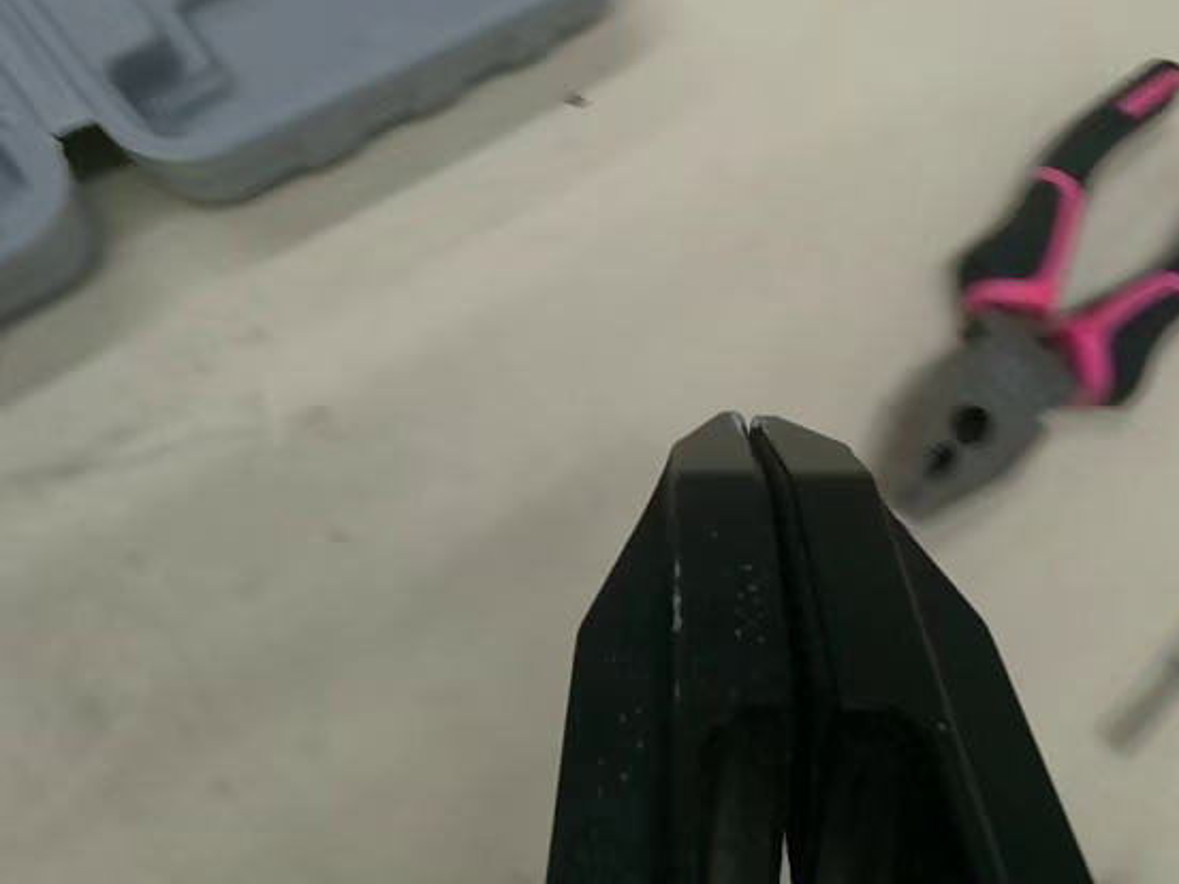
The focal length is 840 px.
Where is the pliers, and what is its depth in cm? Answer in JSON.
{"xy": [1028, 359], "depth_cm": 17.3}
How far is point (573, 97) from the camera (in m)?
0.190
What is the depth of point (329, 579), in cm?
14.7
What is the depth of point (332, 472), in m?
0.153
